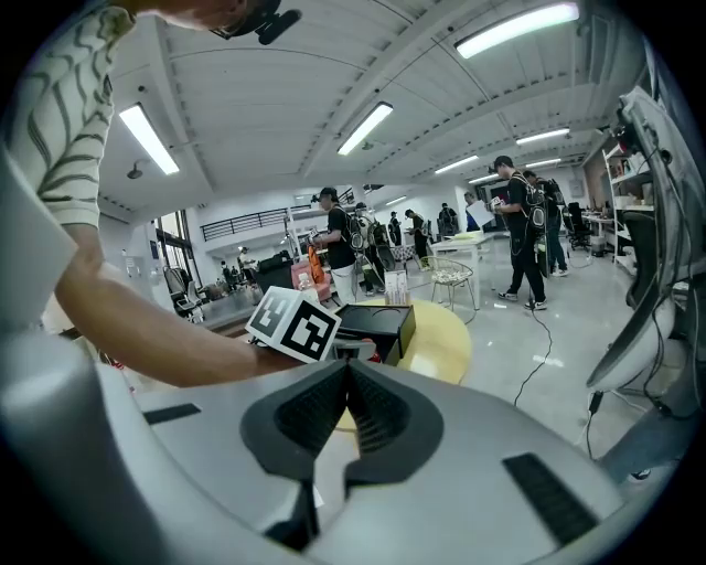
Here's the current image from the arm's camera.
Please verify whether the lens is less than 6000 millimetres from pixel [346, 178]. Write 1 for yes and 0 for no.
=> 1
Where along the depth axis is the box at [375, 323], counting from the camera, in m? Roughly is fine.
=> Roughly 0.44 metres.
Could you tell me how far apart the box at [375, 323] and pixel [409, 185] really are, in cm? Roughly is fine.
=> Roughly 521 centimetres.
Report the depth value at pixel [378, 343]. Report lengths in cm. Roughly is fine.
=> Roughly 40 centimetres.
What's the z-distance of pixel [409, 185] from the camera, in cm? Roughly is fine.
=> Roughly 445 centimetres.
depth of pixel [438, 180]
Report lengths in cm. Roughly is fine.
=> Roughly 416 centimetres.
